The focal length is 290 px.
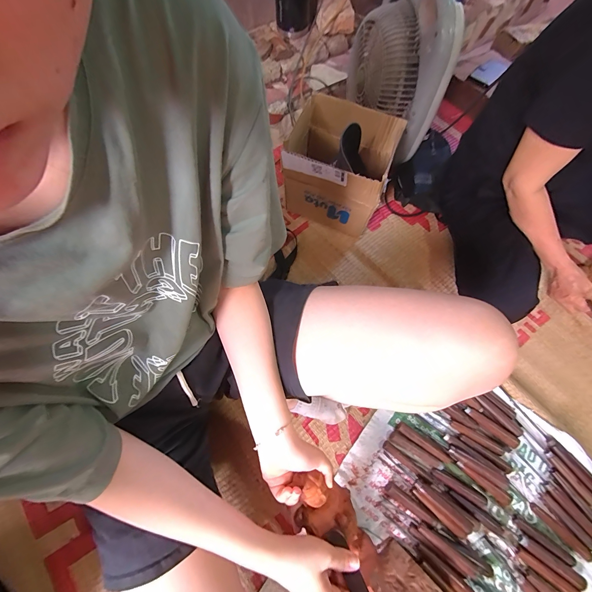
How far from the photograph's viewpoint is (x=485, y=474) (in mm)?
542

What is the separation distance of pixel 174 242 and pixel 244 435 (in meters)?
0.440

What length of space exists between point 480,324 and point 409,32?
27.06 inches

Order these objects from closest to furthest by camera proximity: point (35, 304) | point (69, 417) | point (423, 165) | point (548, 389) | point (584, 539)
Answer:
point (35, 304) < point (69, 417) < point (584, 539) < point (548, 389) < point (423, 165)

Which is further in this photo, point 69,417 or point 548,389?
point 548,389

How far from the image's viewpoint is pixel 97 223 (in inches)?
7.83

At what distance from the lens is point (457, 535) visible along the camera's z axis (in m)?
0.520

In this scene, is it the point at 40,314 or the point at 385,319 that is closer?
the point at 40,314

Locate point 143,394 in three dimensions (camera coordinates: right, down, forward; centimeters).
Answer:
(-17.5, 11.4, 33.0)

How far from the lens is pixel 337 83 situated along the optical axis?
2.851 feet

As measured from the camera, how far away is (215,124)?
210 mm

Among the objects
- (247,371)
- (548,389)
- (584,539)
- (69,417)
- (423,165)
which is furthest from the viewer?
(423,165)

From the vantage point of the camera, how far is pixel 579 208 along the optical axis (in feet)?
2.562

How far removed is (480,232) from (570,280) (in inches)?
8.63

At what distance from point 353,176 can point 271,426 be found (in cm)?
49.2

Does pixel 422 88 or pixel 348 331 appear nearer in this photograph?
pixel 348 331

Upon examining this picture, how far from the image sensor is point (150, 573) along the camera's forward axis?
0.352 m

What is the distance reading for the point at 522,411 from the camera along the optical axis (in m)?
0.617

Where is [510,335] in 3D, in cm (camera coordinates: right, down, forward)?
(22.8, 4.2, 30.5)

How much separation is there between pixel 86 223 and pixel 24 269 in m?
0.046

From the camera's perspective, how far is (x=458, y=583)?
0.481 m

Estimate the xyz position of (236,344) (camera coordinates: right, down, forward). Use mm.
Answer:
(-80, 65, 386)

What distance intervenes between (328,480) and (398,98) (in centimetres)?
80.1
